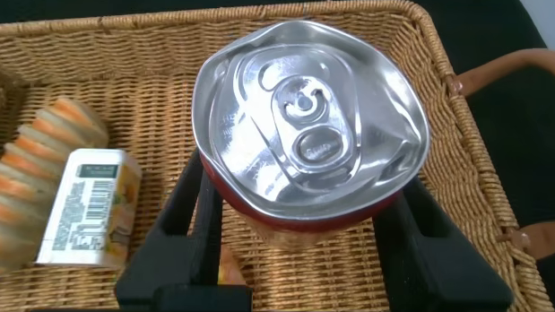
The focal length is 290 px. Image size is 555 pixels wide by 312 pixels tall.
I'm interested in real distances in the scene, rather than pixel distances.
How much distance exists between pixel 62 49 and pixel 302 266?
0.923 feet

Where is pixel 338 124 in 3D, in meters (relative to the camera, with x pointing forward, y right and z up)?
(0.095, 0.020, 0.010)

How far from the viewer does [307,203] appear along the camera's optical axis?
0.087 metres

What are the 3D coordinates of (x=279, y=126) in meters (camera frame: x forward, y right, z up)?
(0.094, 0.001, 0.009)

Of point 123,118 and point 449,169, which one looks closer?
point 449,169

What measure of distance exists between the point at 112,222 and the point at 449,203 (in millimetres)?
243

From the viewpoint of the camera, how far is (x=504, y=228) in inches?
6.95

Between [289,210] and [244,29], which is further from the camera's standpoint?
[244,29]

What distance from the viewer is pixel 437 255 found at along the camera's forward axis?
8.5 cm

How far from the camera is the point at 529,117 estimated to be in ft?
0.936

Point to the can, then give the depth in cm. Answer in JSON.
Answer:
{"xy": [310, 127], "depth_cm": 9.4}

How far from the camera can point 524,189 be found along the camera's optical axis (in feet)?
0.835

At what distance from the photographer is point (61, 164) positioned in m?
0.219

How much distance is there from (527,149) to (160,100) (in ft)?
1.149

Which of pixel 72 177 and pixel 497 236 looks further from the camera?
pixel 72 177

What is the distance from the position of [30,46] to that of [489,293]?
13.78 inches

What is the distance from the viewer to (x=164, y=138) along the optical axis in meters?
0.267

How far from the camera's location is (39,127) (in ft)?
0.728
